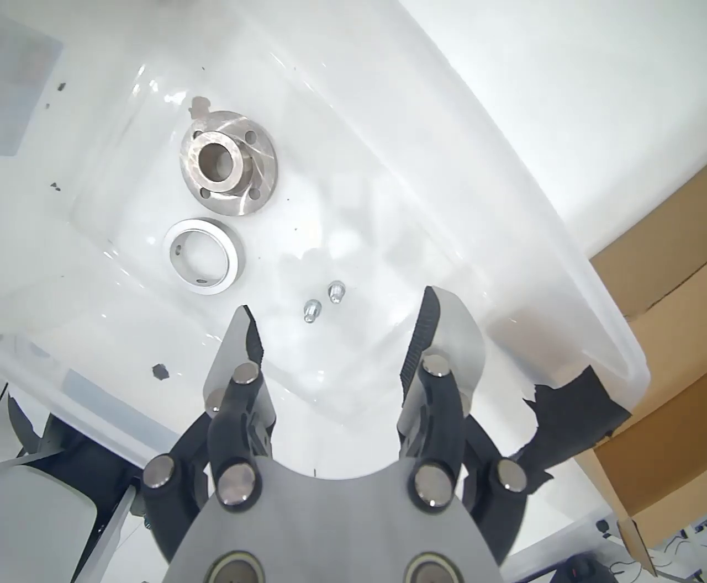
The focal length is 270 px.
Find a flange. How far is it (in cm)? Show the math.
Pixel: (227, 154)
Edge pixels: (228, 111), (228, 215)
Span in pixels = 215 - 111 = 104 px
Real span ≈ 6.5 cm
Depth = focal length · real span / span in pixels = 270 · 6.5 / 104 = 16.9 cm
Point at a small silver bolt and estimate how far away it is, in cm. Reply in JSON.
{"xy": [312, 308], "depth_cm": 20.6}
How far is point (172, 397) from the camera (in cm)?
23.3
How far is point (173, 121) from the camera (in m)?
0.163
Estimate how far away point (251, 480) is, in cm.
5.7
